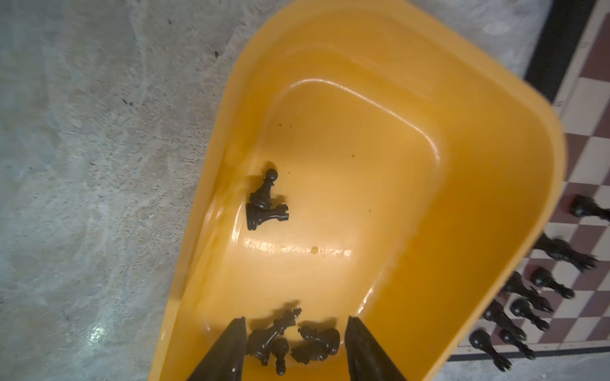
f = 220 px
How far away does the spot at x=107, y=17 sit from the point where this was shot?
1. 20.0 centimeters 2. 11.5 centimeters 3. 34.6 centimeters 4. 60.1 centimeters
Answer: 2
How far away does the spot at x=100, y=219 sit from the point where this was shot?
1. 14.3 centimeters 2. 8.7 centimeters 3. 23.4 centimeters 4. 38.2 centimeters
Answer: 1
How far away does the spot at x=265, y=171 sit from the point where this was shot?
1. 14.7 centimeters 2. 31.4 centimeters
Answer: 1
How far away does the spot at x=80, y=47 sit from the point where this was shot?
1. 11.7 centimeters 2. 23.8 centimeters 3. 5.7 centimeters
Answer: 1
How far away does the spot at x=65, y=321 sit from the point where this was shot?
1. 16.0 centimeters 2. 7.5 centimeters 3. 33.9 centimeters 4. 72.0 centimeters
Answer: 1
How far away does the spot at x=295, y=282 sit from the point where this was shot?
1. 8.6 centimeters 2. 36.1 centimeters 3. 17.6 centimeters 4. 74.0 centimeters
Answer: 3
